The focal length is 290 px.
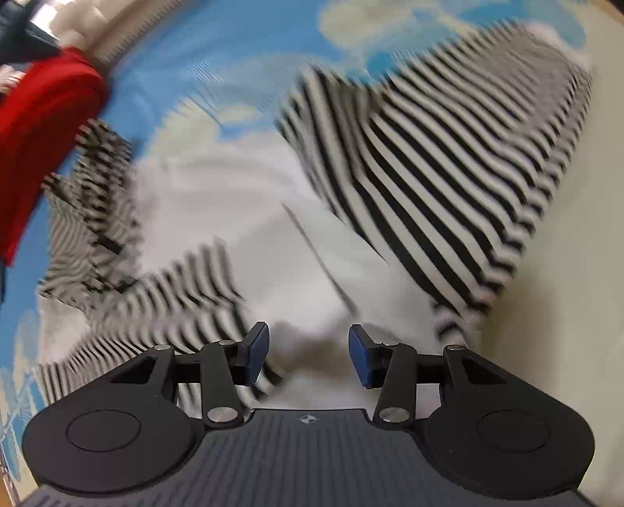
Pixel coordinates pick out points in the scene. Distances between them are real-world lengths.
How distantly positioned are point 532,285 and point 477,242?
4.9 centimetres

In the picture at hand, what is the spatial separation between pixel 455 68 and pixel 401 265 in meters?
0.216

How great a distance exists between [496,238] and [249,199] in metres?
0.196

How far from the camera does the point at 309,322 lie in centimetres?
19.5

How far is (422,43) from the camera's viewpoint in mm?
241

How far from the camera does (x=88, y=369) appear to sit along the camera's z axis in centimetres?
26.1

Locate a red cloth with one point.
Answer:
(42, 136)

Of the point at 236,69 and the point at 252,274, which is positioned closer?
the point at 252,274

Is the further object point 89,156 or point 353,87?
point 89,156

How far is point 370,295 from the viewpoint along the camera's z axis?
18.5cm

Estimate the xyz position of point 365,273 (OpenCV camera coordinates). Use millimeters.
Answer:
(36, 5, 190)

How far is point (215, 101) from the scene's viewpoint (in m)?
0.318

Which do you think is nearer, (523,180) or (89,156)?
(523,180)

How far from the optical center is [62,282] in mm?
292

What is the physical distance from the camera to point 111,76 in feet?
1.760

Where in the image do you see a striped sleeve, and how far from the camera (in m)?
[429,187], 0.188 m

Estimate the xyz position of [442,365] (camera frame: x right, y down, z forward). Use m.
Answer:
(0.043, 0.033, 0.086)

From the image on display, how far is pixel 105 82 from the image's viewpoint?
453 mm

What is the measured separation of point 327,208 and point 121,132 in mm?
443
